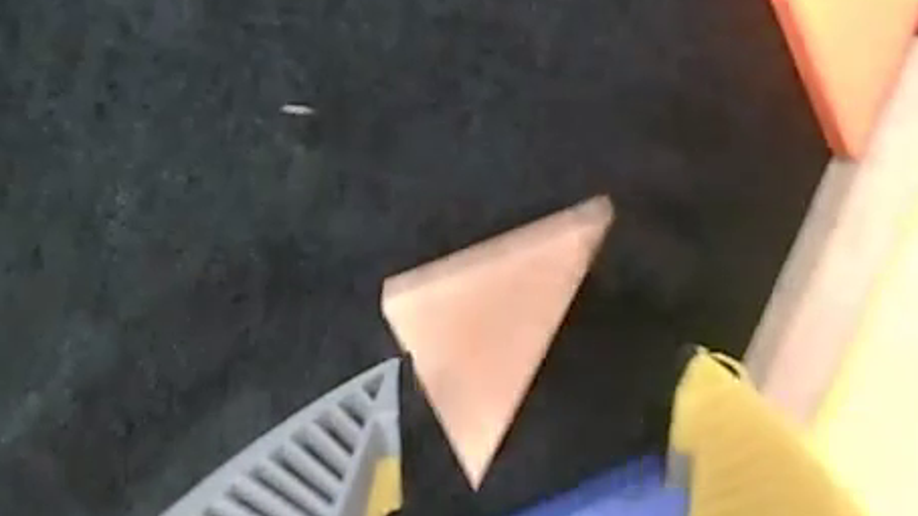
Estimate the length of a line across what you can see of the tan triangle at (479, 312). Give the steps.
Real size ≈ 2.5 cm
Edge pixels: (401, 273), (548, 347)
Size in the image = √((548 - 401)² + (347 - 273)²) = 165 px
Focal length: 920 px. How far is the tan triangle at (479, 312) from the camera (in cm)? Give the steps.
Depth = focal length × real size / size in the image = 920 × 2.5 / 165 = 13.9 cm
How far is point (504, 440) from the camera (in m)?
0.14
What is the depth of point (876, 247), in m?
0.13
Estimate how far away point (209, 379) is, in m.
0.14
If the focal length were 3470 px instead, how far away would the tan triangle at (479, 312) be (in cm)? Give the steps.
Depth = focal length × real size / size in the image = 3470 × 2.5 / 165 = 52.6 cm
